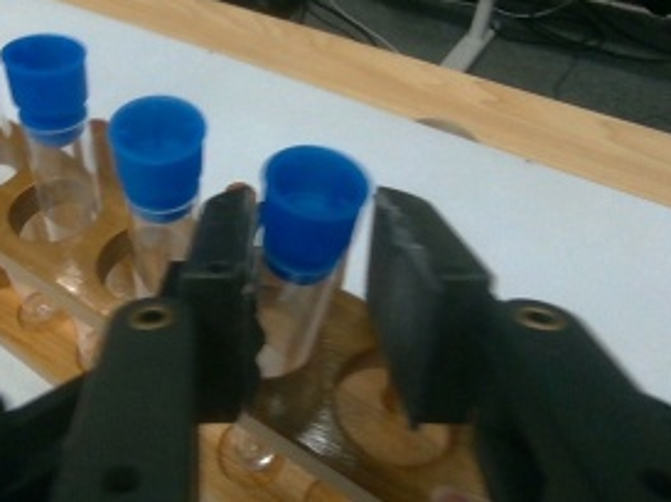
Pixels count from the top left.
Operator: Along whichever side is longest, how long is the bright blue plastic cap at <315, 183>? I need it in centimetres.
Robot: 1.8 cm
Operator: Looking at the picture, what's the actual width of the bright blue plastic cap at <315, 183>? I need it in centimetres.
Robot: 1.2 cm
